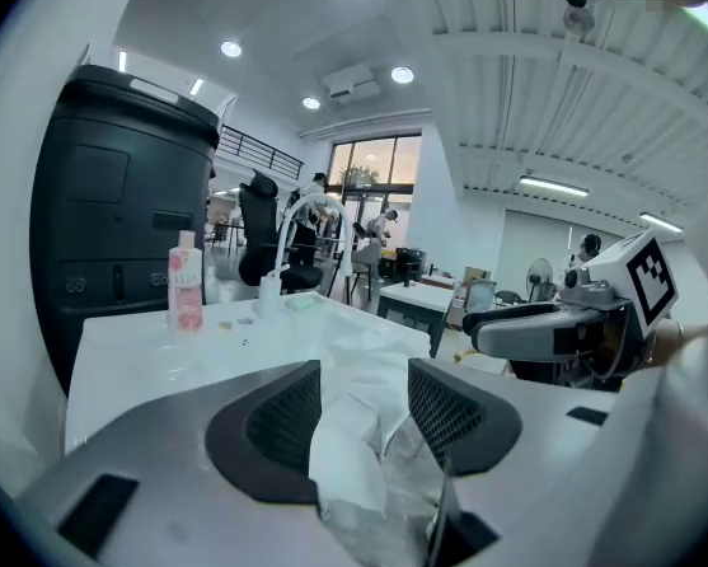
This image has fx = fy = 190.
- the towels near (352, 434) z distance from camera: 0.21 m.
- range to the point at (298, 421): 0.07 m.
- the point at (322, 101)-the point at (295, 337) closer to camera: The point at (295, 337).
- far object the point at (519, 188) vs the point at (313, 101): The point at (313, 101).
